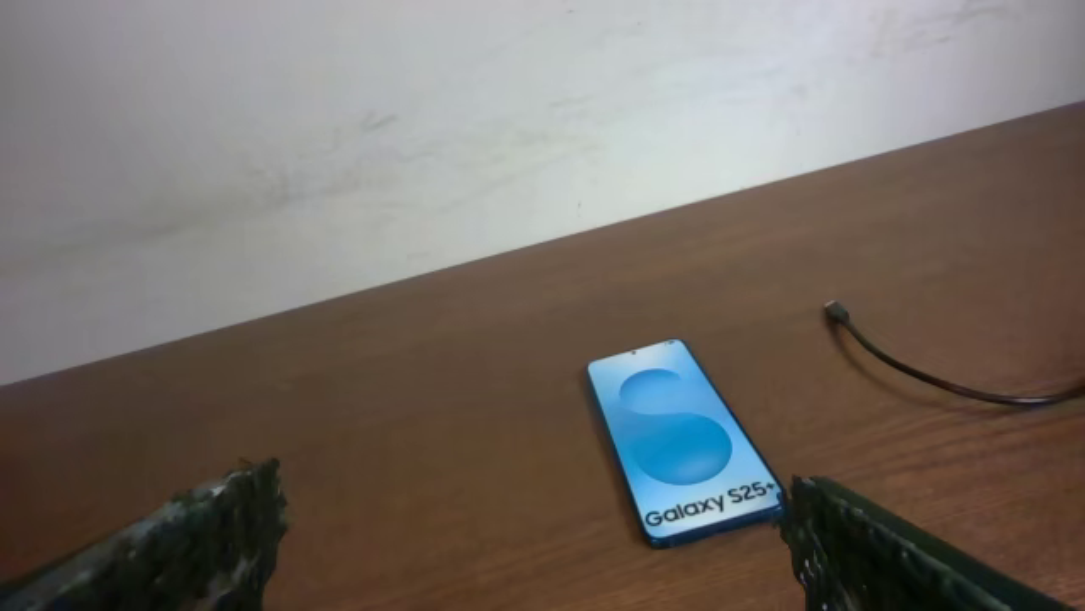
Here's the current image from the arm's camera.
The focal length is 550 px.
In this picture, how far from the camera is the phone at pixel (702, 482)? 29 cm
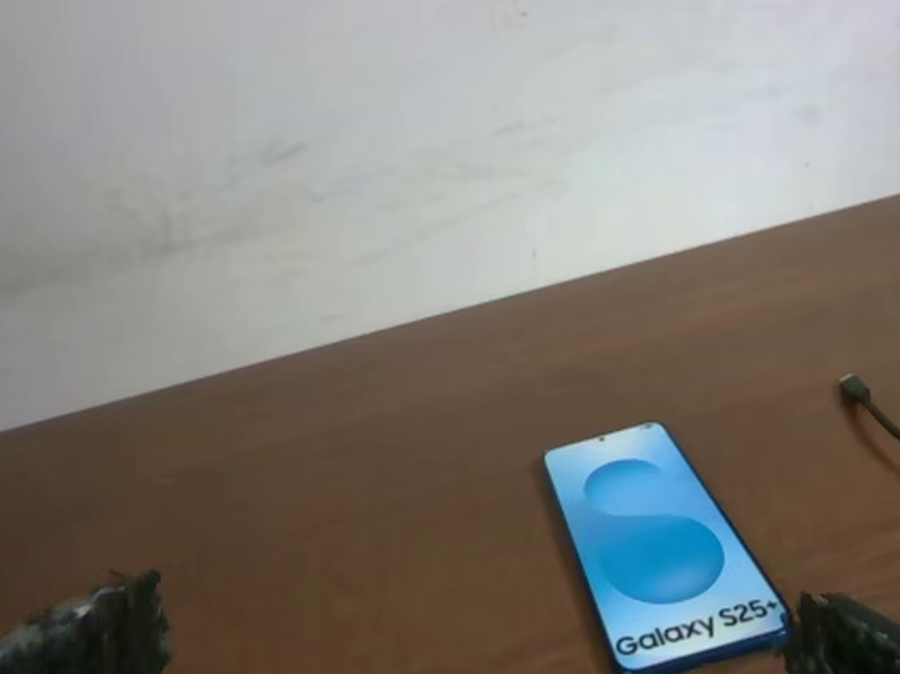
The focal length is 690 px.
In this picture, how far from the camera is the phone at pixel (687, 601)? 29 cm
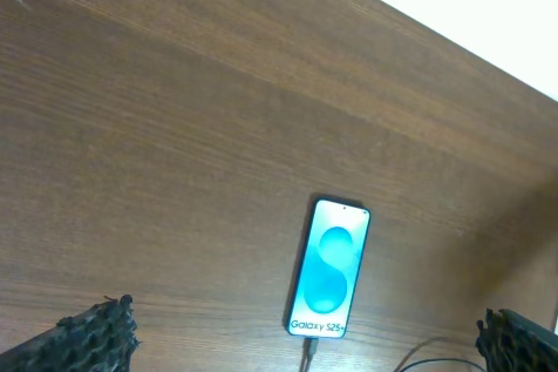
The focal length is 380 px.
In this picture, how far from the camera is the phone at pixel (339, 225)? 45 cm
